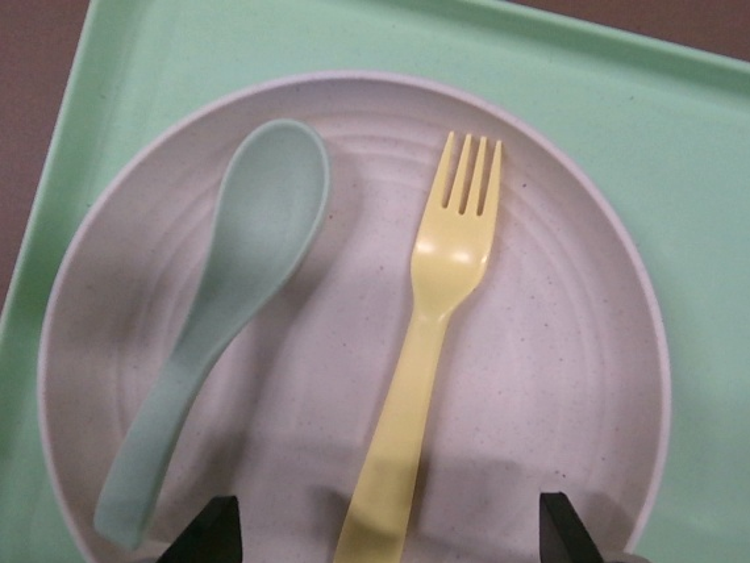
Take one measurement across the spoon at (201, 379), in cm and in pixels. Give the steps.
Actual span ≈ 14.5 cm
Edge pixels: (136, 547), (302, 123)
Span in the image = √((302 - 136)² + (547 - 123)²) = 455 px
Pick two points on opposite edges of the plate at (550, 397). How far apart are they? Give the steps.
Actual span ≈ 19.4 cm
Edge pixels: (41, 350), (666, 350)
Span in the image = 666 - 41 = 625 px
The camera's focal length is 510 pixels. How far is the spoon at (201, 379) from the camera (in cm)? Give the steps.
Distance = focal length × actual span / span in the image = 510 × 14.5 / 455 = 16.3 cm
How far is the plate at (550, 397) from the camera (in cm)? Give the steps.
Distance = focal length × actual span / span in the image = 510 × 19.4 / 625 = 15.8 cm
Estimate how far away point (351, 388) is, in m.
0.18
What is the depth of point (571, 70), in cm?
17.5
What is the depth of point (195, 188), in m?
0.17
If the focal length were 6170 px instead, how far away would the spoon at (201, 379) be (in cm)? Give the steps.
Distance = focal length × actual span / span in the image = 6170 × 14.5 / 455 = 196.6 cm
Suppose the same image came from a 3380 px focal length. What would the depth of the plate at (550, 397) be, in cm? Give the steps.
Distance = focal length × actual span / span in the image = 3380 × 19.4 / 625 = 104.9 cm
